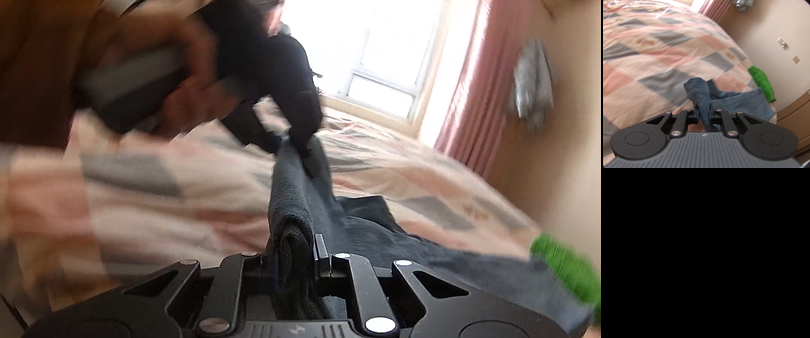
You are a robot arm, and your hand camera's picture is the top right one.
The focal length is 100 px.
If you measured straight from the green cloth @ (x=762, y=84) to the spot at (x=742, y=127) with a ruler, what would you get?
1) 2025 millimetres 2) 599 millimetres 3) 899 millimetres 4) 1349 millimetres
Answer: 2
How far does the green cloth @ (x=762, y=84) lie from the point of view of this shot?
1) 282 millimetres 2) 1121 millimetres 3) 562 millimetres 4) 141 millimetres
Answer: 3
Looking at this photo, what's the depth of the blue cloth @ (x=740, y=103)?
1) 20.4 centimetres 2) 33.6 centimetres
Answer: 2
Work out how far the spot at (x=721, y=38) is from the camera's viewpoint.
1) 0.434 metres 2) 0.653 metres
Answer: 2
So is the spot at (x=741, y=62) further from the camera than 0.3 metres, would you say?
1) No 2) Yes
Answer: 2
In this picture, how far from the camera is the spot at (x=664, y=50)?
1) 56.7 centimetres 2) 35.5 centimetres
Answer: 2
